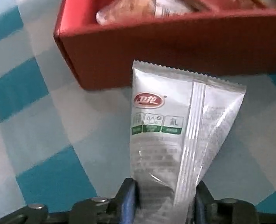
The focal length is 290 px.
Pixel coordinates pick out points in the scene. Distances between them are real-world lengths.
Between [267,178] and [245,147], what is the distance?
30mm

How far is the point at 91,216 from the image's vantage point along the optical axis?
8.7cm

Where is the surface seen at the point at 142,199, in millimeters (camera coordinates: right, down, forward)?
(2, 42, 139)

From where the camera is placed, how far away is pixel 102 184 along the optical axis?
224mm

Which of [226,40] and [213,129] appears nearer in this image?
[213,129]

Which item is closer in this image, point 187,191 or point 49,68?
point 187,191

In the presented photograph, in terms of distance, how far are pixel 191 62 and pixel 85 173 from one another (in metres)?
0.121

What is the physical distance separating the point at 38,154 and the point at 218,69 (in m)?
0.169

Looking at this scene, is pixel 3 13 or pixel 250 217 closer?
pixel 250 217

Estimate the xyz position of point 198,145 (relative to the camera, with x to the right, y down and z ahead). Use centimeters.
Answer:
(2.8, 1.5, 13.2)

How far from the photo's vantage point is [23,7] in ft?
1.139

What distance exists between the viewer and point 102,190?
0.728 feet

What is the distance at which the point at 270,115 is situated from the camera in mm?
225

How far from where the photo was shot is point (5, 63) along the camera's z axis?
29.9 cm

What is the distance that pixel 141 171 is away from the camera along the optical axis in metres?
0.140

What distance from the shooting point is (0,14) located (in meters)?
0.353

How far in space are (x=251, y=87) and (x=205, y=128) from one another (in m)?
0.126
